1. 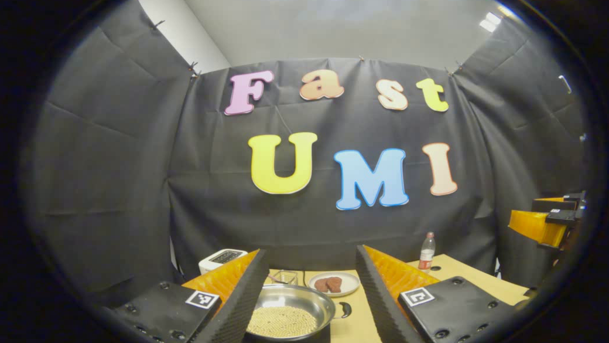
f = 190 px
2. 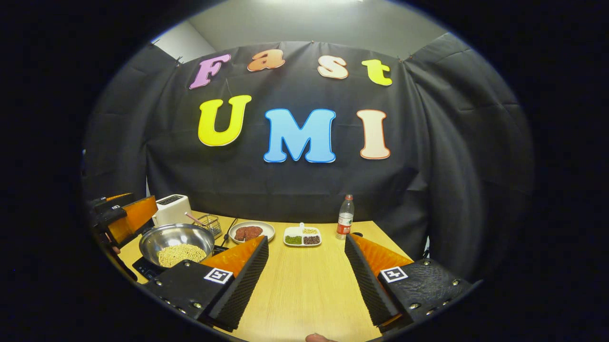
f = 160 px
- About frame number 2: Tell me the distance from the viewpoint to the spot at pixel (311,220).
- 77.1 cm.
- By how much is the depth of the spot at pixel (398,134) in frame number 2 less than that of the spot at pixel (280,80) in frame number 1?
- 35.8 cm.
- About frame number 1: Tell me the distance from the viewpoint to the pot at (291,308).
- 42.9 cm.
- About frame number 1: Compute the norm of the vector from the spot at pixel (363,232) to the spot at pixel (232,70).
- 147.4 cm.
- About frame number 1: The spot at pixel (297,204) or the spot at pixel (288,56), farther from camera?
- The spot at pixel (288,56).
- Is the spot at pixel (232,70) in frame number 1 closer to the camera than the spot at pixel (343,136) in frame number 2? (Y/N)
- N.
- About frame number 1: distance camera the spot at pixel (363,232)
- 82.5 cm.
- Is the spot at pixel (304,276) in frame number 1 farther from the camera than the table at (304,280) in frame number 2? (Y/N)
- Y.
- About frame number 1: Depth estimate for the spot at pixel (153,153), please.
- 78.6 cm.
